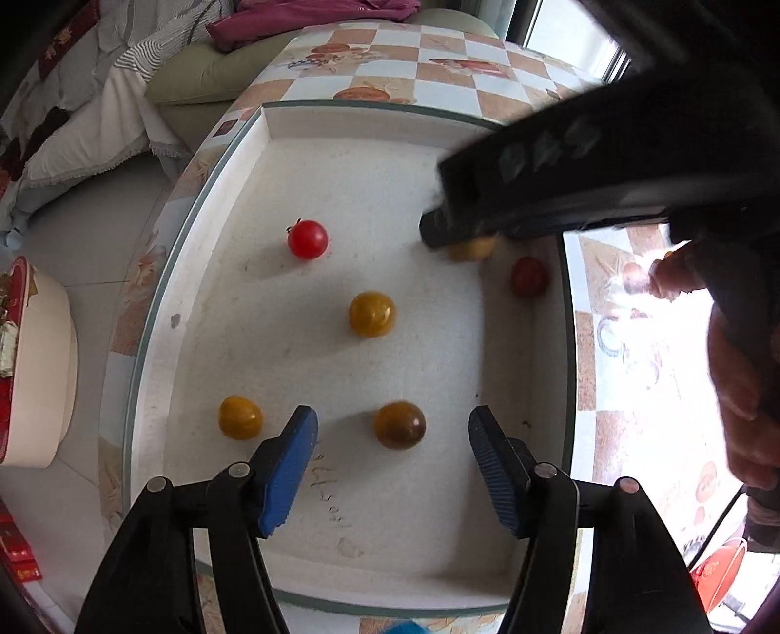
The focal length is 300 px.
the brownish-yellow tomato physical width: 2 centimetres
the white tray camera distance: 16 centimetres
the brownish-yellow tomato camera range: 12 centimetres
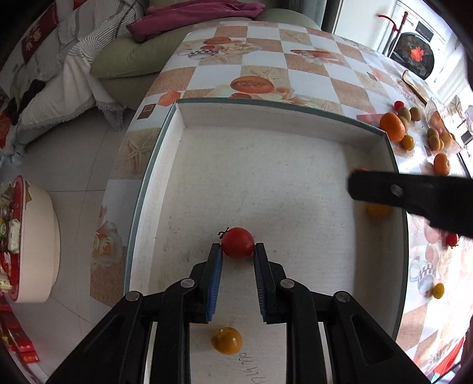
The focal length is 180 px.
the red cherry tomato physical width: 2 centimetres
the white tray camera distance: 15 centimetres
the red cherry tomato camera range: 11 centimetres
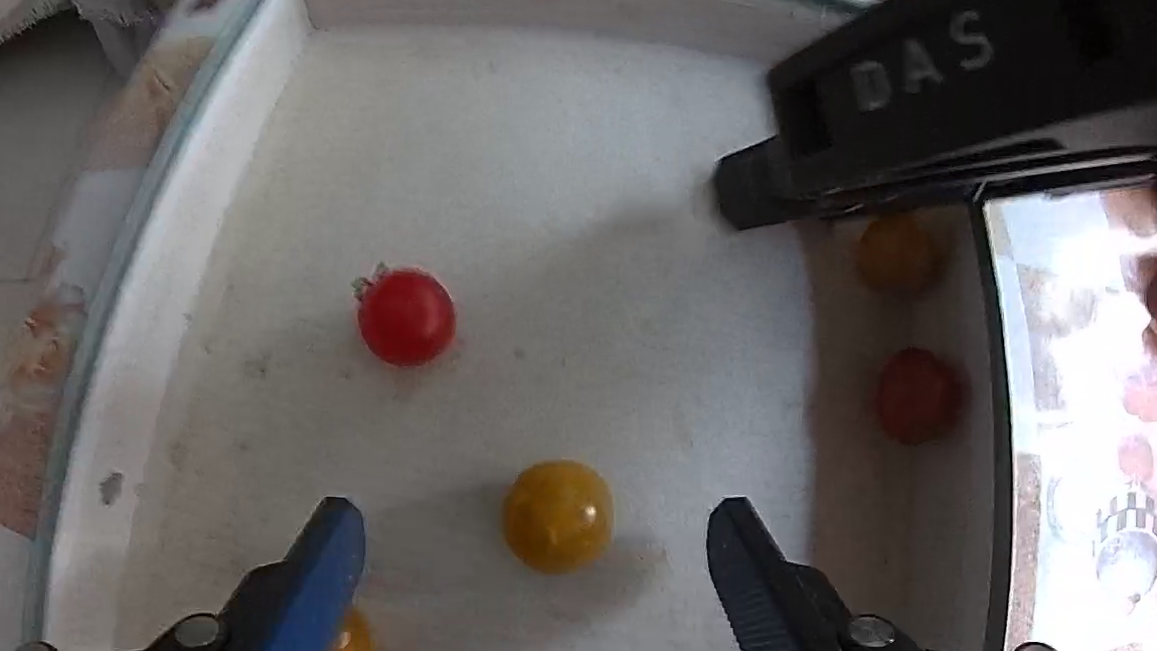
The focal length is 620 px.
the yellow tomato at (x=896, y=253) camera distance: 14 centimetres
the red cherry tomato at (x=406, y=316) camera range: 13 centimetres
